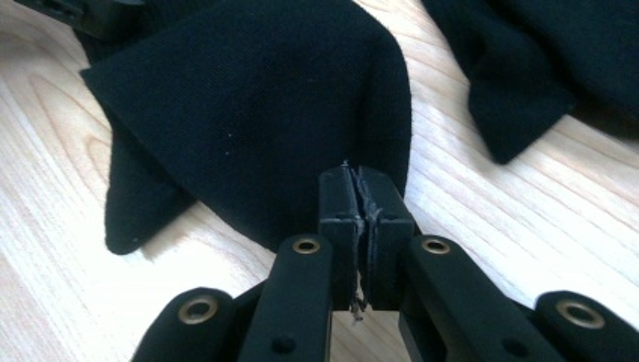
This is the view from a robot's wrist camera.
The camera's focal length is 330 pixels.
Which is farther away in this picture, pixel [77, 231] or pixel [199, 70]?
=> The more distant is pixel [77, 231].
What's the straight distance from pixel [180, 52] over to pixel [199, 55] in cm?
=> About 0.6 cm, straight-line.
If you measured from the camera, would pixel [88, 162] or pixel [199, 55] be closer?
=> Pixel [199, 55] sits closer.
